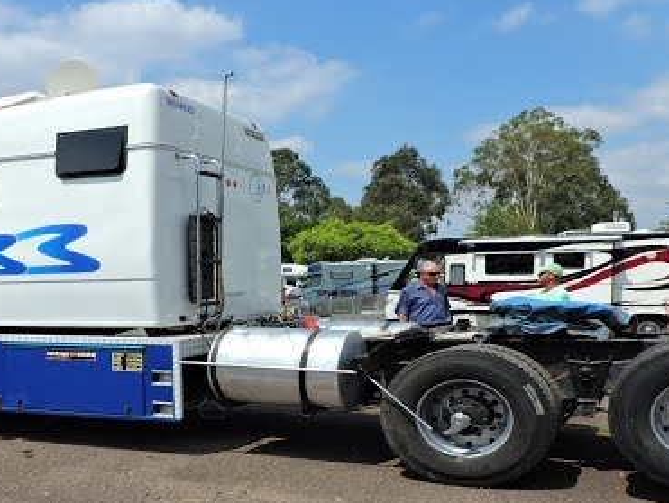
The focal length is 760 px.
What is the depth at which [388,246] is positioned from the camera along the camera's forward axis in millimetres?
43463

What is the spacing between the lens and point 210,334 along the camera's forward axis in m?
7.15

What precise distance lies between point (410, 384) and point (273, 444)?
6.58 ft

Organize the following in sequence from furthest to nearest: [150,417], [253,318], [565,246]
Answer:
[565,246], [253,318], [150,417]

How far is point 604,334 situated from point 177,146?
13.2 ft

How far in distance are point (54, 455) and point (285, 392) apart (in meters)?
2.33

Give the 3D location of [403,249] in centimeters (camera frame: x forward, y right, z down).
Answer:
(4482, 397, -8)

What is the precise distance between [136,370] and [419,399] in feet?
8.37

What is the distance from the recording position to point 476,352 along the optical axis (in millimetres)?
5826

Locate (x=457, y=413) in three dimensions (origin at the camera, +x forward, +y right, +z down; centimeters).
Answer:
(585, 94, 125)

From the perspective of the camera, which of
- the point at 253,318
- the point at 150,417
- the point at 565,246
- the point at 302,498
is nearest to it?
the point at 302,498

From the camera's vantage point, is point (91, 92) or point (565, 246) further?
point (565, 246)

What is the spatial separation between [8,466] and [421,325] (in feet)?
12.5

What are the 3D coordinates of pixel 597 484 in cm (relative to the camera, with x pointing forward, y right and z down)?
(590, 202, 179)

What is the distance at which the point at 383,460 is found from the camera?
669 centimetres

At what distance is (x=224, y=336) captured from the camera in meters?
6.85

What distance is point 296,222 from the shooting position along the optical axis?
1921 inches

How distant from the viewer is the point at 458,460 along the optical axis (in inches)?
227

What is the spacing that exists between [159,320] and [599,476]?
12.9 feet

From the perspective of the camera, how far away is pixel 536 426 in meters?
5.54

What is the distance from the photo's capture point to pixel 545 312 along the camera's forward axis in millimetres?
6147

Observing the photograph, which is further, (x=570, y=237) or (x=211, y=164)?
(x=570, y=237)
